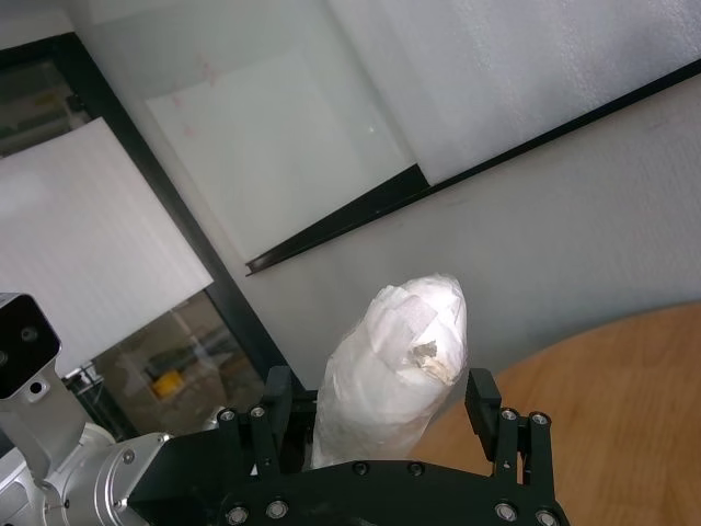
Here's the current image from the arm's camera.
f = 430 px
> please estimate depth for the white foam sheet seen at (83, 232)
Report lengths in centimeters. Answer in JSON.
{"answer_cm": 192.7}
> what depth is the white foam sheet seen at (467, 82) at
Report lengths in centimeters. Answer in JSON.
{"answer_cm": 55.0}
